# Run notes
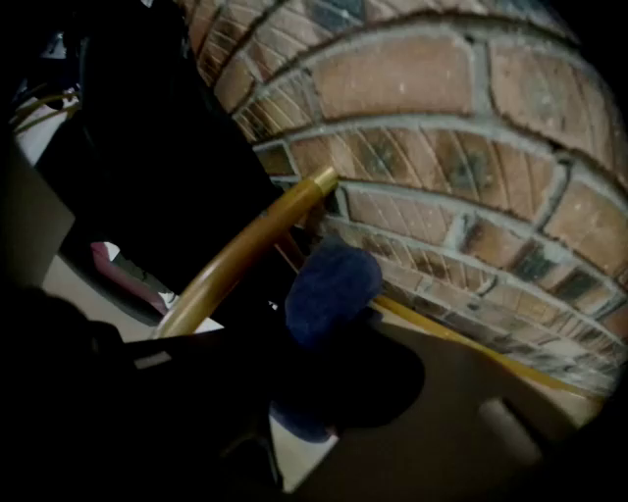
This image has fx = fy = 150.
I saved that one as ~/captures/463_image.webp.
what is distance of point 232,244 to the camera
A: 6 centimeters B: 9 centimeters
B
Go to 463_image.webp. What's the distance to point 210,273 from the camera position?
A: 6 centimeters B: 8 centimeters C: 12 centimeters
B
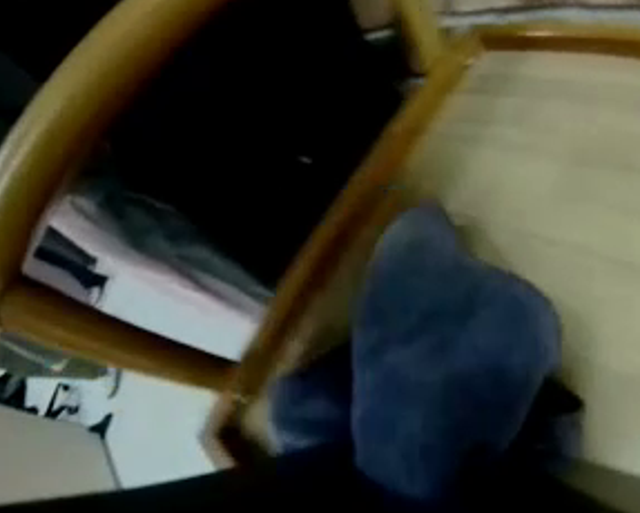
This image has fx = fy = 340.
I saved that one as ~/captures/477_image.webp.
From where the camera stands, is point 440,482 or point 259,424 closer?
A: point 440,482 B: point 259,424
A
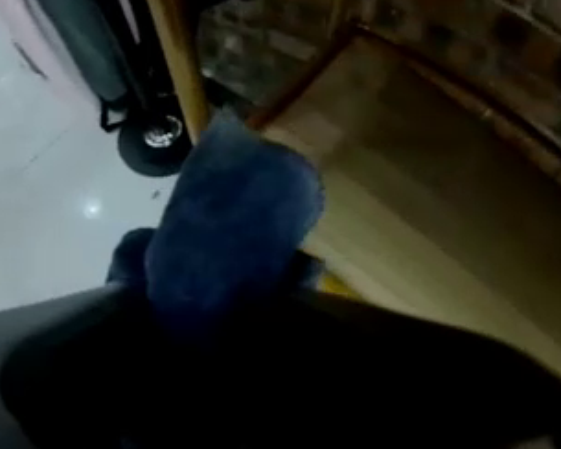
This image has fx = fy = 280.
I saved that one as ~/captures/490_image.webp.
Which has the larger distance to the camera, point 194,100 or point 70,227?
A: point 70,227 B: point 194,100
A
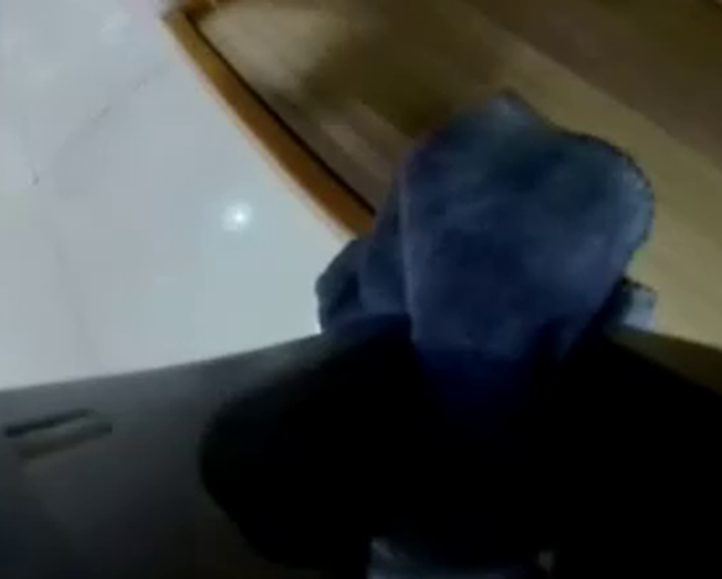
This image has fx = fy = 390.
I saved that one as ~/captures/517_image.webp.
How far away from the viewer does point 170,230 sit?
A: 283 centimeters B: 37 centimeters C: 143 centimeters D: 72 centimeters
D
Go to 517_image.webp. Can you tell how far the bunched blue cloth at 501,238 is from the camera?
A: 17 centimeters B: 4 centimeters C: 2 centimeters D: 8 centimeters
D
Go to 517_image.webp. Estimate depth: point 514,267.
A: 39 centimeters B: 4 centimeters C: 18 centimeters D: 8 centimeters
D
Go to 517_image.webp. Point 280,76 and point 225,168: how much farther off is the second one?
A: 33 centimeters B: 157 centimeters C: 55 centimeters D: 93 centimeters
C
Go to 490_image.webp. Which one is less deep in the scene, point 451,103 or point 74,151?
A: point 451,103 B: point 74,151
A
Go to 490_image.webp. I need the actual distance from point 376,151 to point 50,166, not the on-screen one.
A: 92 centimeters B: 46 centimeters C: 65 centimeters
A
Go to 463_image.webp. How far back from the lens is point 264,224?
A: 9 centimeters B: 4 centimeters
A
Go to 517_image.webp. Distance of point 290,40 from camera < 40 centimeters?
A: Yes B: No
A
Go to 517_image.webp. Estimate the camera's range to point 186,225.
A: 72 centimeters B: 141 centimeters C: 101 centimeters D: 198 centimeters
A
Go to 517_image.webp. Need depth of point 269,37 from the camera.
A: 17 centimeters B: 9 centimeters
A
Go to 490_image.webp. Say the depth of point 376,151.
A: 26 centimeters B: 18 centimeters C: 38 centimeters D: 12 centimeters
A
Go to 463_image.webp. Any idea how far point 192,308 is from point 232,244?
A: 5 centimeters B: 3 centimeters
A
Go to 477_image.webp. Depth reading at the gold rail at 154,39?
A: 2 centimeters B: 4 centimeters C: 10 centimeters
C
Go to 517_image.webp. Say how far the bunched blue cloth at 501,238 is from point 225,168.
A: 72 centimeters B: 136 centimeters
A
